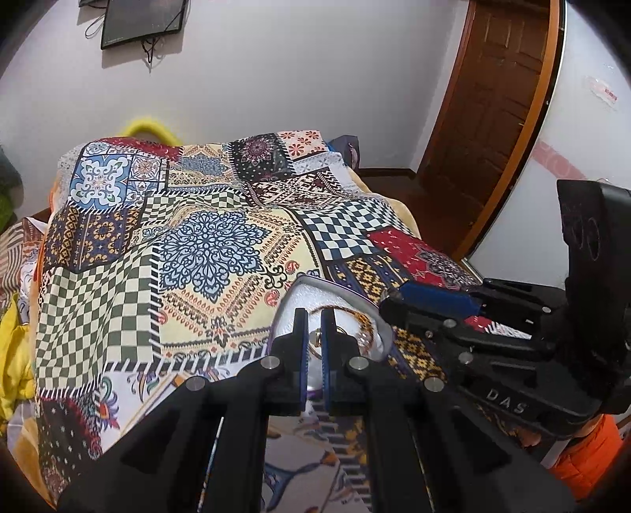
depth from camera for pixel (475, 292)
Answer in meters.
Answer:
0.135 meters
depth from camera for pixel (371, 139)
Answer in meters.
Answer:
1.619 meters
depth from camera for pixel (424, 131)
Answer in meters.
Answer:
1.756 meters
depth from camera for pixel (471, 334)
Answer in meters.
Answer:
0.096 meters
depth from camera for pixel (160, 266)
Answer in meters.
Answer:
0.212 meters
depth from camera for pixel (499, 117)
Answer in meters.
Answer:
1.116 meters
